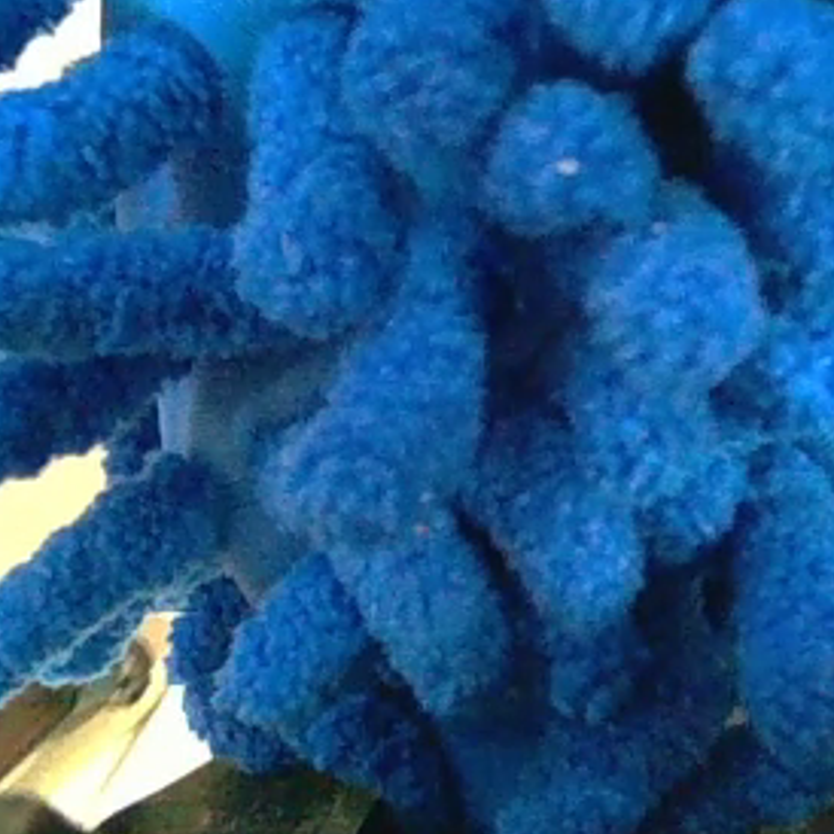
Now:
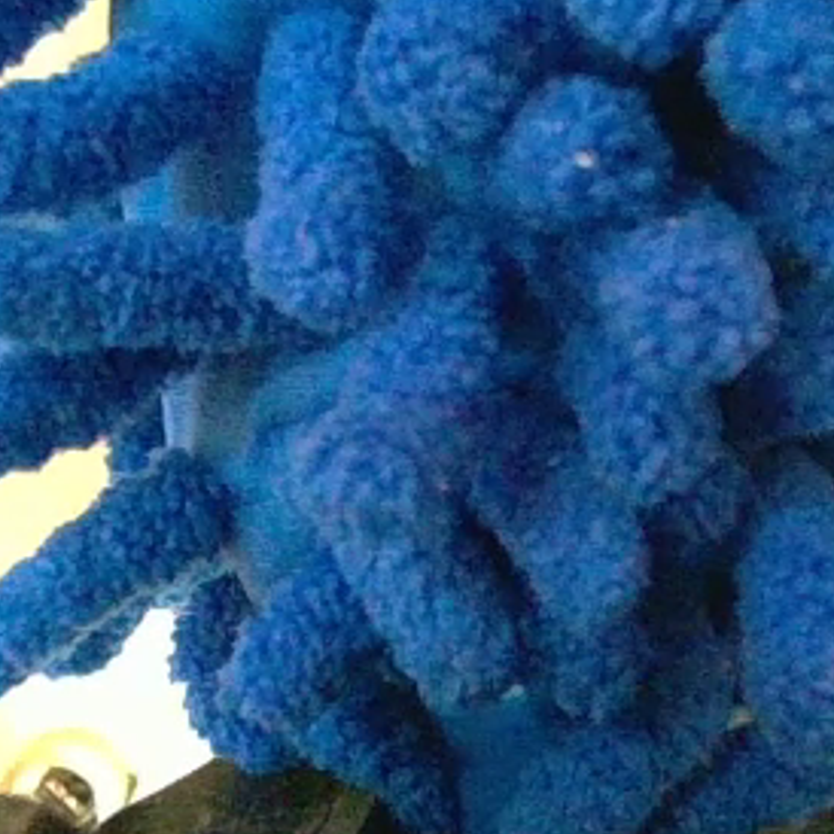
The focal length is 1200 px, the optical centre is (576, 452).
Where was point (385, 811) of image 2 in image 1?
on the gripper
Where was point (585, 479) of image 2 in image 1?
moved
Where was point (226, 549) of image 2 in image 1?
on the gripper
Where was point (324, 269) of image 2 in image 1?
moved
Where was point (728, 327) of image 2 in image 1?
moved
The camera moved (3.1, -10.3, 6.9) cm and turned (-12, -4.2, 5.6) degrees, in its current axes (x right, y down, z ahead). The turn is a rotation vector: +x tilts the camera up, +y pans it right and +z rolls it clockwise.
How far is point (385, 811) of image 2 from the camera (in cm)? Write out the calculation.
Match in image 1: it moves with the camera, so can't triangulate
Depth by eye ≈ 8.3 cm
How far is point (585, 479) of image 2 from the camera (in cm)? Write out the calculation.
Match in image 1: it moved, so can't triangulate
Depth by eye ≈ 6.8 cm
